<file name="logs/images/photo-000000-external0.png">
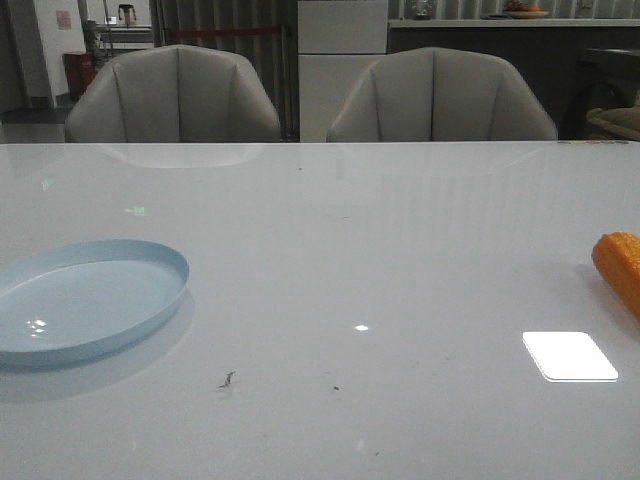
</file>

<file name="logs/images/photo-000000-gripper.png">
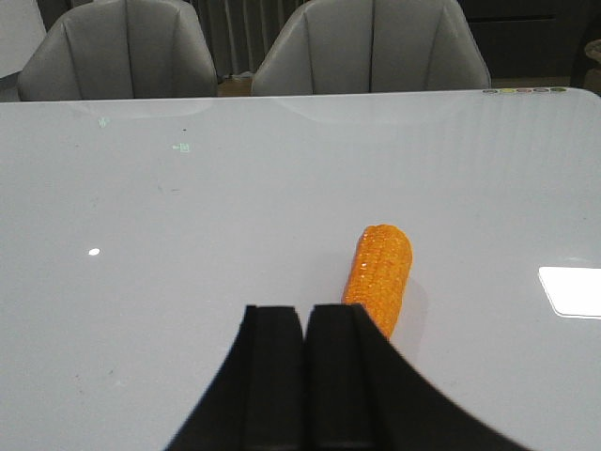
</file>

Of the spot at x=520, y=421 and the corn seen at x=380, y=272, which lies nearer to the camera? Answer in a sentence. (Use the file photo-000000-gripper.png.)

Between the corn seen at x=380, y=272 and the spot at x=520, y=421, the nearer to the camera turns out to be the spot at x=520, y=421.

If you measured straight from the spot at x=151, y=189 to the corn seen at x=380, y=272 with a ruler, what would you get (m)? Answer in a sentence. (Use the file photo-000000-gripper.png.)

From the spot at x=151, y=189 to the corn seen at x=380, y=272 it is 0.336 metres.

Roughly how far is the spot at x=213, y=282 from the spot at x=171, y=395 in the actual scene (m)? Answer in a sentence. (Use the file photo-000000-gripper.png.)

The direct distance between the spot at x=213, y=282 and the spot at x=171, y=395 works out to 0.113 metres.

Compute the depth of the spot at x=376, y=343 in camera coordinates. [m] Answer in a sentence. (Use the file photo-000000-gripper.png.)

The distance between the lens and the spot at x=376, y=343 is 0.097 metres.

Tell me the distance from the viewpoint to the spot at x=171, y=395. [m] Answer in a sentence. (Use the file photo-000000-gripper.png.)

Seen from the camera, the spot at x=171, y=395 lies at a depth of 0.304 metres.

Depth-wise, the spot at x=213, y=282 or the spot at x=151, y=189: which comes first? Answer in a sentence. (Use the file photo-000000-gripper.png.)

When the spot at x=213, y=282 and the spot at x=151, y=189 are compared by distance to the camera, the closer is the spot at x=213, y=282.

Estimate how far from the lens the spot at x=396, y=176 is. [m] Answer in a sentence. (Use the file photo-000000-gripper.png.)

From the lens, the spot at x=396, y=176 is about 0.551 metres away.

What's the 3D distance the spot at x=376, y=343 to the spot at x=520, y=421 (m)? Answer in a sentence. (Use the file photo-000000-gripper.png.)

Taking depth into account, the spot at x=376, y=343 and the spot at x=520, y=421 are 0.230 metres apart.

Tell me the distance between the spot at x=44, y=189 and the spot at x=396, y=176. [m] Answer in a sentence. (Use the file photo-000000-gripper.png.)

The distance of the spot at x=44, y=189 from the spot at x=396, y=176 is about 0.433 metres.

